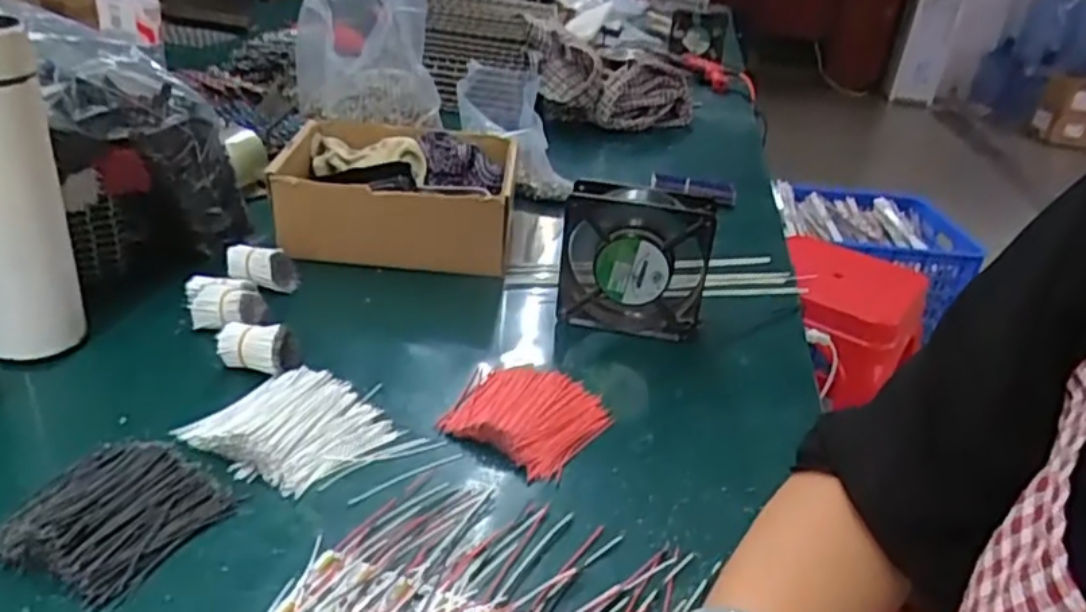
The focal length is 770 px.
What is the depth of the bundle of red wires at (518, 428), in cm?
53.9
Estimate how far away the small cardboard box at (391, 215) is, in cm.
75.7
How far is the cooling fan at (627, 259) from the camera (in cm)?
63.9
